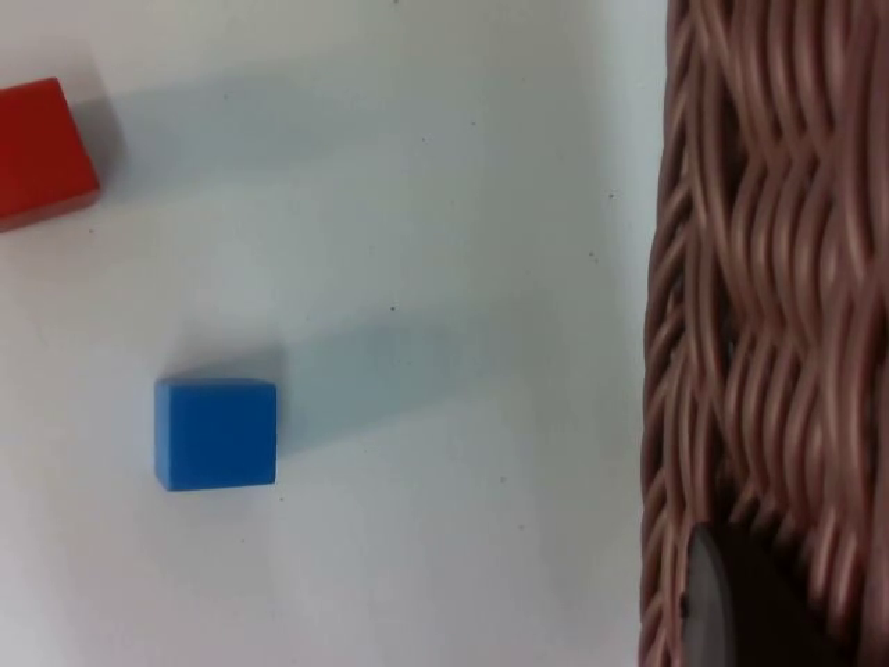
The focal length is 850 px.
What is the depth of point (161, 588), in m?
0.251
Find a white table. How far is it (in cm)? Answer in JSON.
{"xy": [445, 209], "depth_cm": 29.3}
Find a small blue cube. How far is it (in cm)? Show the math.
Pixel: (215, 435)
Endpoints: (215, 378), (215, 488)
Size in pixels = 488 - 378 = 110 px
Actual size ≈ 3.0 cm
Depth = focal length × actual size / size in pixels = 850 × 3.0 / 110 = 23.2 cm
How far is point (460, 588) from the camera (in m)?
0.294
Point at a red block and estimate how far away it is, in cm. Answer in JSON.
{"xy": [42, 152], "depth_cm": 21.3}
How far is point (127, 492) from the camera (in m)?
0.248
